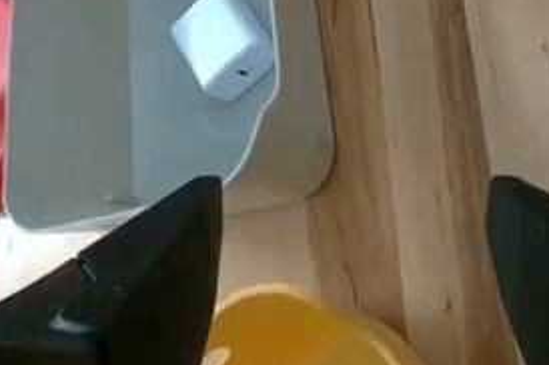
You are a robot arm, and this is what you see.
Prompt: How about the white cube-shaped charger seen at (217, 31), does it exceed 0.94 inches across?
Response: Yes.

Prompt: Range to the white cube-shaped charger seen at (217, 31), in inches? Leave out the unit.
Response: 12.9

